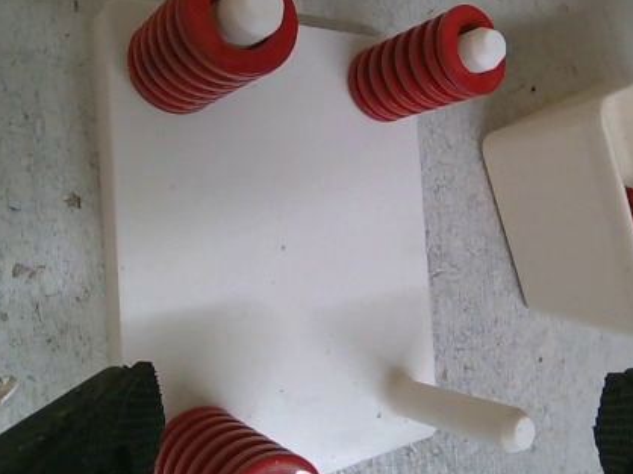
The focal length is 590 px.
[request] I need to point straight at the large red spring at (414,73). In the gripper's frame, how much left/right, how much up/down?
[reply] right by 9 mm, then up by 22 mm
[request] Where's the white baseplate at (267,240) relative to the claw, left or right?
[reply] left
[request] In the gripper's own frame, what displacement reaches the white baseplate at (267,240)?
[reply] left by 41 mm, then down by 30 mm, then forward by 104 mm
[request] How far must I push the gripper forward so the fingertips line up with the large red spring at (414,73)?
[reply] approximately 128 mm
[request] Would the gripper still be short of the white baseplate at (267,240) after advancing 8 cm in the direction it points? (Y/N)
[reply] Y
